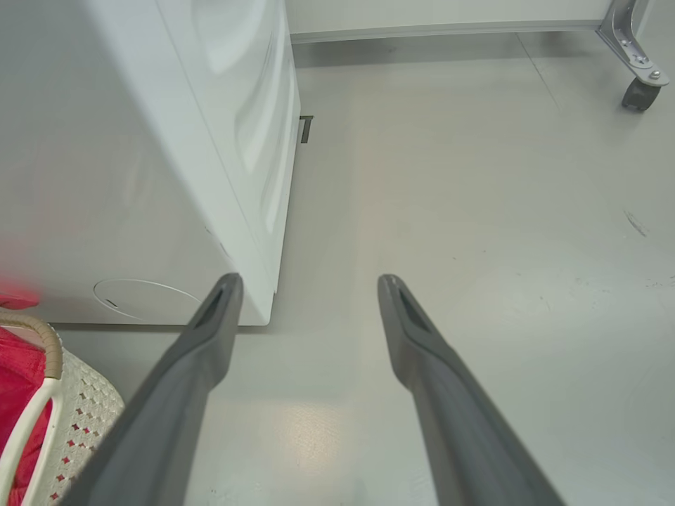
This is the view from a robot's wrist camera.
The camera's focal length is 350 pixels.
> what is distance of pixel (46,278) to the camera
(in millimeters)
282 mm
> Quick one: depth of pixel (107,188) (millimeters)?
190 mm
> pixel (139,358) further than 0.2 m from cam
yes
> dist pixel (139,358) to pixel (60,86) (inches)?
13.1 in
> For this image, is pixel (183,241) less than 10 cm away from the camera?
no
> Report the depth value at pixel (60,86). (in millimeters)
136 mm
